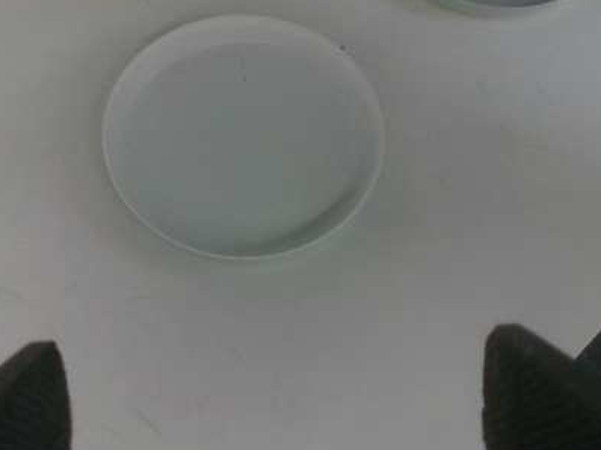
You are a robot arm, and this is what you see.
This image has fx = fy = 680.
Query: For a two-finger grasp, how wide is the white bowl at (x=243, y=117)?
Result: 18.8 cm.
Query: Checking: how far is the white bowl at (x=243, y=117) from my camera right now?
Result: 48.4 cm.
